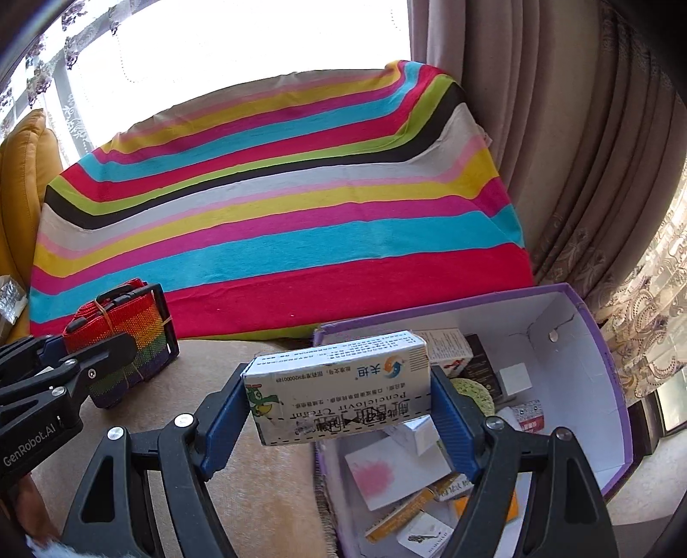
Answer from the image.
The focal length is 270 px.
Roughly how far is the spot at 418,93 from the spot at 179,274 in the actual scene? 49.5 cm
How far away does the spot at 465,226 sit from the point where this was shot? 31.0 cm
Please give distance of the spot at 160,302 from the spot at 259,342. 10.3 cm
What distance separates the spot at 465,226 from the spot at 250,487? 34.3 cm
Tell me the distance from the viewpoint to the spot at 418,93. 39.4 cm
